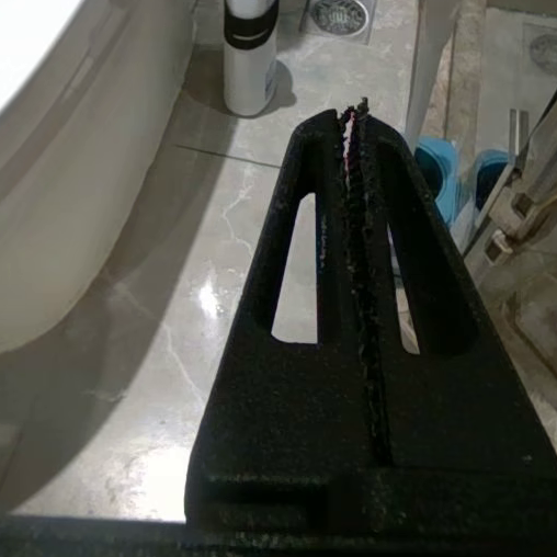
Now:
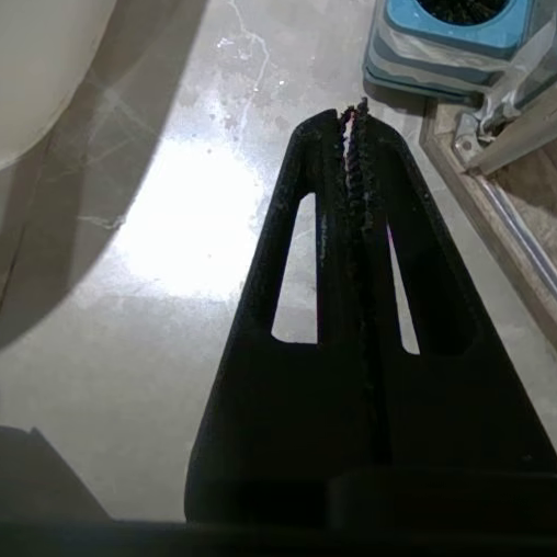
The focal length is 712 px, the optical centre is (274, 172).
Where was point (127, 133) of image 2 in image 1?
[133, 318]
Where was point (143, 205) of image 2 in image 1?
[143, 381]
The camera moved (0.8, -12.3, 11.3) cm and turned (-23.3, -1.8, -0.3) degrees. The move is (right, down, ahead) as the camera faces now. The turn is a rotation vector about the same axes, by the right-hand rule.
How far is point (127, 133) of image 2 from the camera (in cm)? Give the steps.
Same point in image 1: (133, 318)
Lens distortion: small
With the camera's turn undone = (133, 318) rotated by (23.3, 1.8, 0.3) degrees = (156, 24)
Disparity in y = 24 - 133 = -109 px
Pixels from centre = 24 - 172 = -148 px
Depth = (focal length * move down - pixels from centre * move ahead) / disparity = (712 * (-12.3) - (-148) * 11.3) / (-109) = (-8757.6 - (-1672.4)) / (-109) = -7085.2 / (-109) = 65.0 cm
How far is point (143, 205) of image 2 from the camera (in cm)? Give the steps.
Same point in image 1: (143, 381)
Lens distortion: small
With the camera's turn undone = (143, 381) rotated by (23.3, 1.8, 0.3) degrees = (170, 84)
Disparity in y = 84 - 205 = -121 px
Pixels from centre = 84 - 172 = -88 px
Depth = (focal length * move down - pixels from centre * move ahead) / disparity = (712 * (-12.3) - (-88) * 11.3) / (-121) = (-8757.6 - (-994.4)) / (-121) = -7763.2 / (-121) = 64.2 cm
